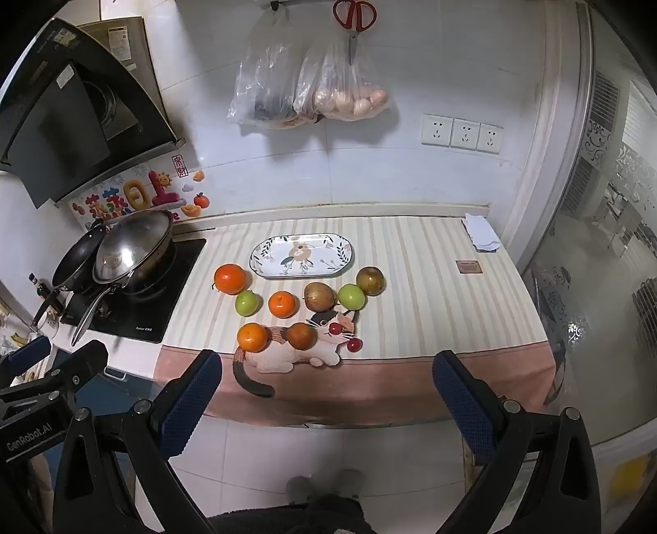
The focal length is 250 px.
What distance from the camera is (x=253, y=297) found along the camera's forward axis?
1.888ft

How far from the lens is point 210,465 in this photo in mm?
920

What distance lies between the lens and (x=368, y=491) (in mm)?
827

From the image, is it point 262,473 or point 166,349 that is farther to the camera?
point 262,473

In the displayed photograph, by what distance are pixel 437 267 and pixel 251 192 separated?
602 mm

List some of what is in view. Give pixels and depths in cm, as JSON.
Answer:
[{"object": "large orange", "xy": [230, 278], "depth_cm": 60.0}, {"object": "patterned plate", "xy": [302, 256], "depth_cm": 69.4}, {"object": "striped tabletop", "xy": [431, 288], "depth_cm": 59.4}, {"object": "cat-shaped mat", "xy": [295, 353], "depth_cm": 51.5}]

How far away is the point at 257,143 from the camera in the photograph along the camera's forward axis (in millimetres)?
627

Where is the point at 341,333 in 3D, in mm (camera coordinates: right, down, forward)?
(31, 118, 537)

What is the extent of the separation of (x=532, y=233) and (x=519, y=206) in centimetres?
11.7

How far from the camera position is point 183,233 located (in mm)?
853

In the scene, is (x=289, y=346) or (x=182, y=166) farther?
(x=182, y=166)

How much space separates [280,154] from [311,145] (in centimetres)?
9.3

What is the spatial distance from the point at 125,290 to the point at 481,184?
3.857 ft

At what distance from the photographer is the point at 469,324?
1.686 ft

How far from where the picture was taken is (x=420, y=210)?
2.535ft

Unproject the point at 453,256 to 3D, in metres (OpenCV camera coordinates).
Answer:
(0.360, -0.060, 0.654)

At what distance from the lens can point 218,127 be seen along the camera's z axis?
576 millimetres
